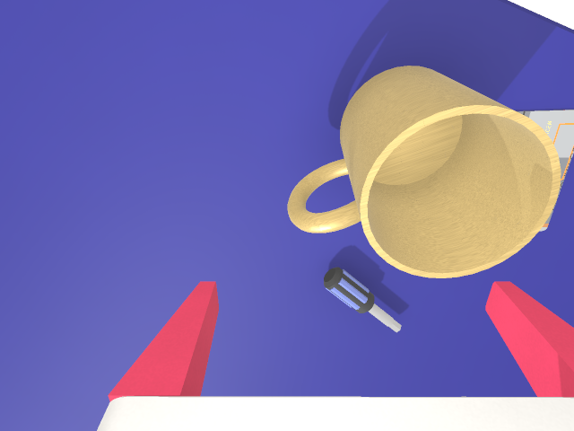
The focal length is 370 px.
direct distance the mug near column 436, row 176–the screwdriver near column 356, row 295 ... 10.4 centimetres
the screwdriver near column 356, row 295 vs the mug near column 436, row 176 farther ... the screwdriver
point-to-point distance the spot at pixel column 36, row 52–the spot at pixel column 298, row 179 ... 17.6 centimetres
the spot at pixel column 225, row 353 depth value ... 34.4 centimetres
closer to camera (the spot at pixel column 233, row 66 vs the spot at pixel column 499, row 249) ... the spot at pixel column 499, row 249
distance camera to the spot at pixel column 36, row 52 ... 22.2 centimetres
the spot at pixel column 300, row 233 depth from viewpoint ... 27.7 centimetres
